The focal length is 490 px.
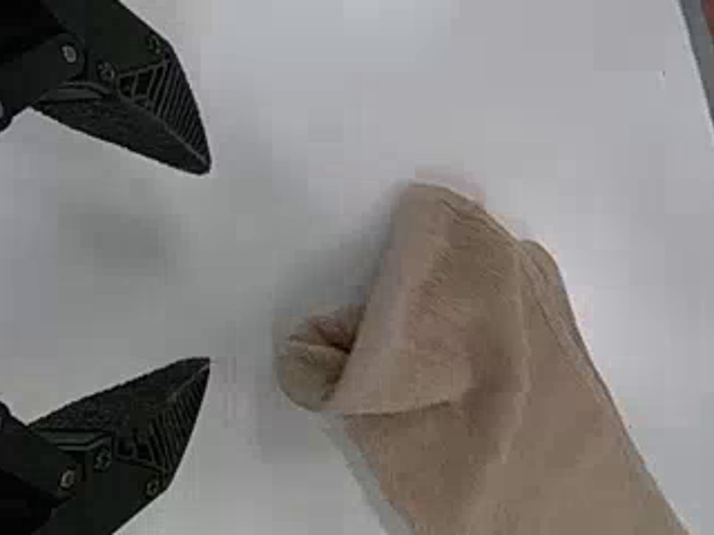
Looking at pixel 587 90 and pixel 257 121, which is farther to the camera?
pixel 587 90

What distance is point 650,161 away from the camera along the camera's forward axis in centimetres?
36.1

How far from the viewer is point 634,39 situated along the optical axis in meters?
0.34

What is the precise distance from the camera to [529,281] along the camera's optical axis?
299 millimetres

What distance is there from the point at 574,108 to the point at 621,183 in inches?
2.84

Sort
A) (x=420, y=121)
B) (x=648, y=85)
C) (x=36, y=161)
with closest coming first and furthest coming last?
(x=36, y=161)
(x=420, y=121)
(x=648, y=85)

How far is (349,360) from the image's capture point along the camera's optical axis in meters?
0.26

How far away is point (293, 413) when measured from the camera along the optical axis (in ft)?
0.91

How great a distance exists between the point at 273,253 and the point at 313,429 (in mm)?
105

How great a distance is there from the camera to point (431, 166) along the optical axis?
0.941 feet

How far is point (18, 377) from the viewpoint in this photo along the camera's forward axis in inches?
9.05

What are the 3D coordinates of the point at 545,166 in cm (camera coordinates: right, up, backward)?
(12.9, 6.9, -32.0)

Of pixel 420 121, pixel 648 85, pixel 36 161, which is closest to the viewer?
pixel 36 161

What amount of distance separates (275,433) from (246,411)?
0.071 feet

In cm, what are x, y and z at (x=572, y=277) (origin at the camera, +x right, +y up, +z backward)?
(15.5, -0.7, -33.8)

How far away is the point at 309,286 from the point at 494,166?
14.1 cm

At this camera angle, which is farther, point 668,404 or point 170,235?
point 668,404

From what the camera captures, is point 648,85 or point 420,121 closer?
point 420,121

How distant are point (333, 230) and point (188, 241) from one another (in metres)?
0.08

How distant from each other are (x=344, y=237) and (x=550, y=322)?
0.15 meters

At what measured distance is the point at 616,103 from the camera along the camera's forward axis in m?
0.34

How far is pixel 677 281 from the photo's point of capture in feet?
1.26

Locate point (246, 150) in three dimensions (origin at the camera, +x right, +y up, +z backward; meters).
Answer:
(-0.056, 0.060, -0.251)
